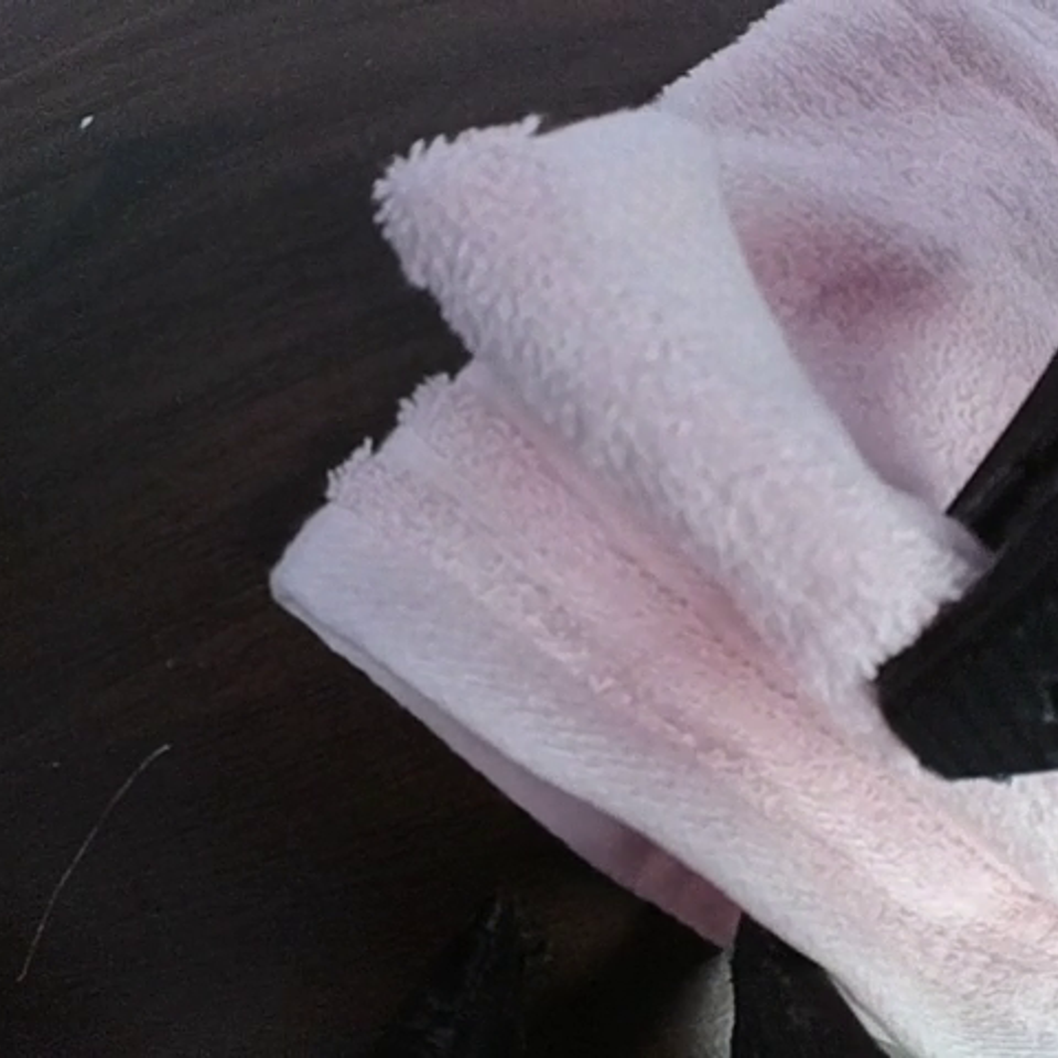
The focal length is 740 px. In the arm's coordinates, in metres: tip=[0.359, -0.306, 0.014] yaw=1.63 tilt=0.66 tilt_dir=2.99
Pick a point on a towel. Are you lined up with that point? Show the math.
Towel: at (807, 214)
Going straight down, the gripper lands at: (619, 924)
Offset right in the image ≈ 0.029 m
Offset up in the image ≈ 0.112 m
Image right, in the arm's axes = (cos(yaw), sin(yaw)) = (cos(1.63), sin(1.63)) = (-0.059, 0.998)
Image up, in the arm's axes = (-sin(yaw), cos(yaw)) = (-0.998, -0.059)
Move = offset right * image right + offset up * image up = 0.029 * (-0.059, 0.998) + 0.112 * (-0.998, -0.059) = (-0.113, 0.022) m
New position = tip + move = (0.359, -0.306) + (-0.113, 0.022) = (0.246, -0.284) m
Length of the move = sqrt((-0.113)^2 + 0.022^2) = 0.115 m
Lined up (within 0.02 m)? 0.115 >= 0.02, so no
